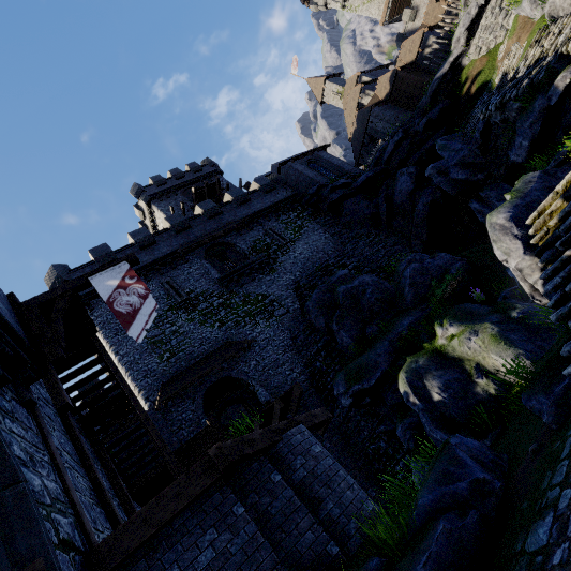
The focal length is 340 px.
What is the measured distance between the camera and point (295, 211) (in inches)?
1170

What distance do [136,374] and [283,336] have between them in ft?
28.4

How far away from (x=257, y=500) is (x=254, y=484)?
28cm

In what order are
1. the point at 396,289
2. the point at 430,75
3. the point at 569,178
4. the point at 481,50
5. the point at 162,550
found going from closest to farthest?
the point at 162,550 < the point at 569,178 < the point at 396,289 < the point at 481,50 < the point at 430,75

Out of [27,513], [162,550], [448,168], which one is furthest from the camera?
[448,168]

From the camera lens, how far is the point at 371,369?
46.4 feet

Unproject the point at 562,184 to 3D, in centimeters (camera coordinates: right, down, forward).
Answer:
(533, -194, 705)

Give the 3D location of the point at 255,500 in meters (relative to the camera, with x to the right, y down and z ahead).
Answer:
(-0.58, 4.08, 6.37)

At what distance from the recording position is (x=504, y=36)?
2525cm

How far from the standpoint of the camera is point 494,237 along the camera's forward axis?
8330mm

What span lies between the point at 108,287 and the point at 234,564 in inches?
271

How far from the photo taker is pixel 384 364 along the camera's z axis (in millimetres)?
13960

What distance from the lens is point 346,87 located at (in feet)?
166

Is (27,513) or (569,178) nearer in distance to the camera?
(27,513)

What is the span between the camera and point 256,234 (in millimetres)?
27306

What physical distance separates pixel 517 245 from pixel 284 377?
13764 mm

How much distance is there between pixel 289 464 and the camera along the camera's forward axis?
724 centimetres

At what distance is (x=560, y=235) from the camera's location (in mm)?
6741

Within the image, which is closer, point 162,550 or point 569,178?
point 162,550

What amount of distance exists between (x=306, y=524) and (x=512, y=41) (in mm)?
24645

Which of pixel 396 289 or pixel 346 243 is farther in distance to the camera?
pixel 346 243

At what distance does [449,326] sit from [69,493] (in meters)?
11.8

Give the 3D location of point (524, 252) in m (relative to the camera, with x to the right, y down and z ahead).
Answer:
(4.94, -0.68, 7.49)
